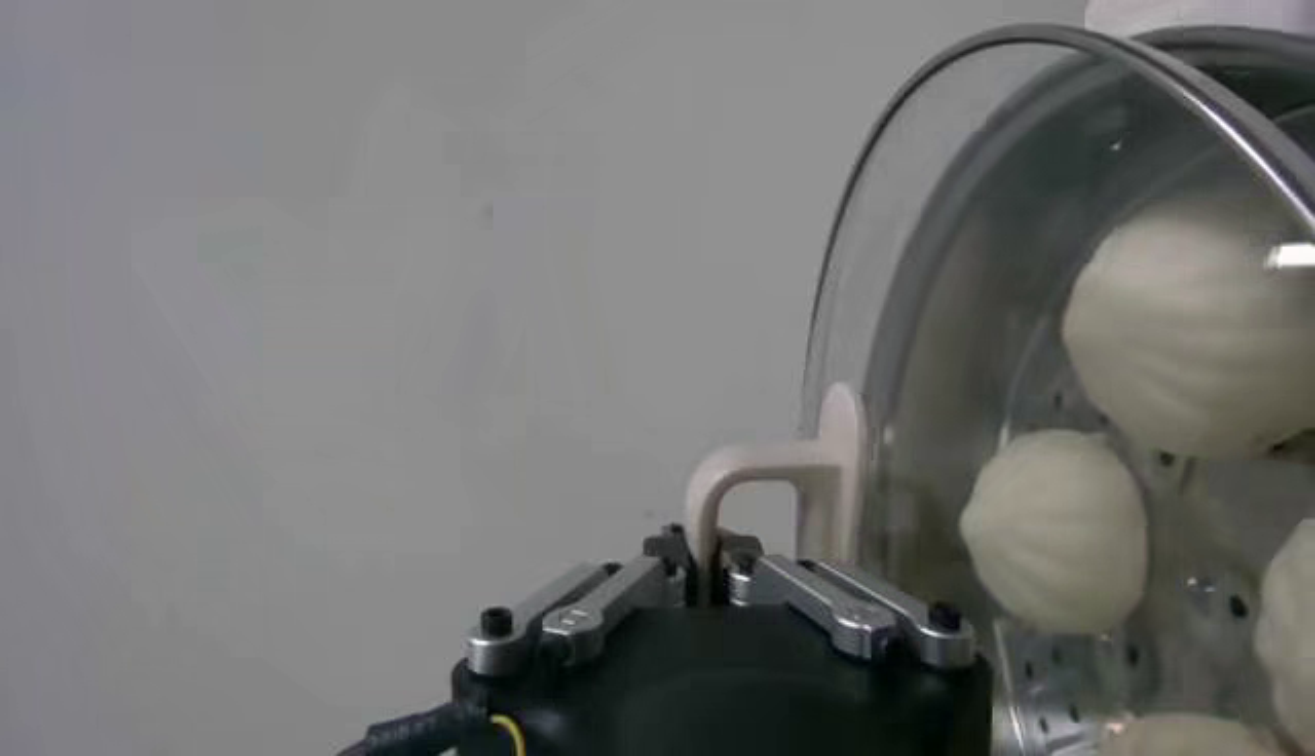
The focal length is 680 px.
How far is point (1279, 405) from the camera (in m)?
0.172
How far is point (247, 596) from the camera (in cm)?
55.1
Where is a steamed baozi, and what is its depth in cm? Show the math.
Pixel: (1055, 531)
Edge pixels: (1053, 430), (1053, 631)
Span in pixels = 631 - 430 = 201 px
Physical span ≈ 7.5 cm
Depth = focal length · physical span / span in pixels = 680 · 7.5 / 201 = 25.4 cm
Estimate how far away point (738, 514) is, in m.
0.541
